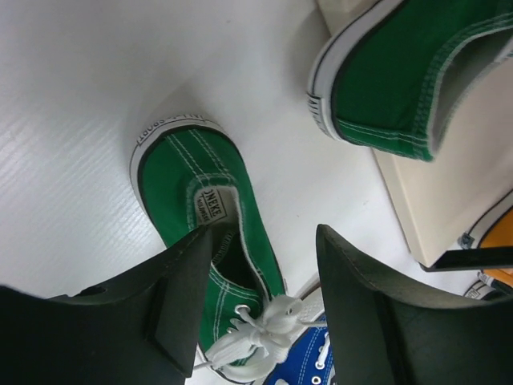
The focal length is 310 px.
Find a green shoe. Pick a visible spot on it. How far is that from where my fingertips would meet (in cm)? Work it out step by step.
Where the fingertips would meet: pixel (262, 233), depth ≈ 14.9 cm
Green shoe: pixel (390, 79), depth ≈ 14.8 cm
Forward = object depth − fingertip depth = 14.8 − 14.9 = -0.1 cm
Right of the fingertips ≈ 6.1 cm
Down from the fingertips ≈ -7.3 cm
Total distance = √(forward² + right² + down²) = √((-0.1)² + 6.1² + (-7.3)²) = 9.5 cm
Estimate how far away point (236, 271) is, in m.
0.177
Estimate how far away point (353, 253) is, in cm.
10.6
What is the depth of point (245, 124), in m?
0.212
